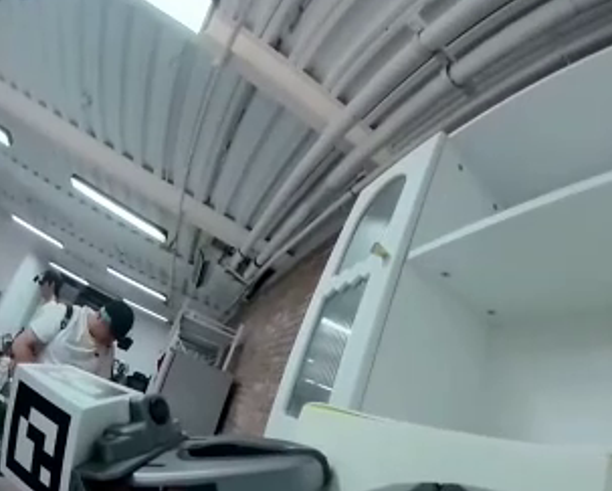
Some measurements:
[request] distance from the surface at column 507, row 95 to the board @ column 489, row 461 in m?
[reply] 1.37 m
[request] Which would the camera see as farther away: the board @ column 489, row 461 or the surface at column 453, row 205?
[reply] the surface at column 453, row 205
[request] Estimate depth: the surface at column 340, row 126. (in m)
[reply] 1.58 m
[request] Camera-to-surface at column 314, row 235 range in m?
[reply] 2.53 m
[request] Tell me if the surface at column 192, row 362 is nearer to the camera than 6 m. Answer yes or no.
[reply] yes
